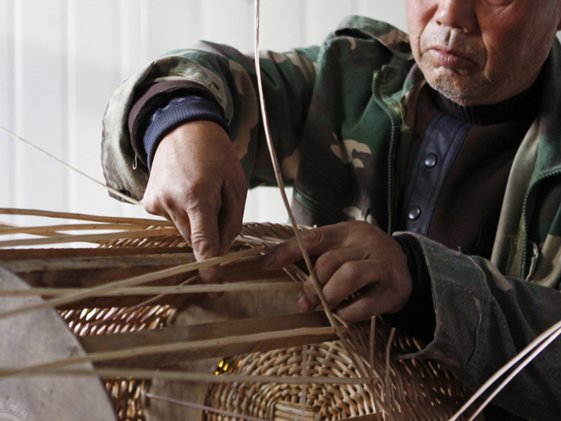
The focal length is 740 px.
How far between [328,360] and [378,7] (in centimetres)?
175

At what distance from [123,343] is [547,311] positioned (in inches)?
15.7

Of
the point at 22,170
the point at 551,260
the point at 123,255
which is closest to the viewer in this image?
the point at 123,255

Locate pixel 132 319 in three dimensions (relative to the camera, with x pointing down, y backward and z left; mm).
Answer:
(102, -693, 139)

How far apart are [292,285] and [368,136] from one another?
393 mm

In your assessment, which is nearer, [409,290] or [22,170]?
[409,290]

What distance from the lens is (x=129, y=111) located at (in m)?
0.78

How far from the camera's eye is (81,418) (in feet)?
1.43

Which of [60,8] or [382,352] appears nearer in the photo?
[382,352]

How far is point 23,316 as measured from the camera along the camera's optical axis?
0.44 metres

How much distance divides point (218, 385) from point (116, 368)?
1.06 ft

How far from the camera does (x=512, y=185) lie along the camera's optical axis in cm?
90

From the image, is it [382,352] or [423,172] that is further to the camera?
[423,172]

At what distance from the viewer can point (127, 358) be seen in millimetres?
487

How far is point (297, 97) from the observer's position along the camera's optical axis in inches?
39.6

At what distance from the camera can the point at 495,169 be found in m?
0.98

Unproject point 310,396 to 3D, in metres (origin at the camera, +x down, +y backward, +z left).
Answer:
(0.19, -0.77, -0.03)

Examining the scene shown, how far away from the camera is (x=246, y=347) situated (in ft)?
1.94

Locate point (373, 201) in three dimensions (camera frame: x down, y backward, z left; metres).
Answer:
(-0.01, -0.95, -0.12)

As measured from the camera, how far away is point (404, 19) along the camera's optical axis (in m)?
2.29

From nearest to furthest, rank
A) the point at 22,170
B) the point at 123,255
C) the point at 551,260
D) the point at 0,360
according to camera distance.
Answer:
the point at 0,360
the point at 123,255
the point at 551,260
the point at 22,170

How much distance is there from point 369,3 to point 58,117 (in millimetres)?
1014

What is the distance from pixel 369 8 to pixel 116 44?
78cm
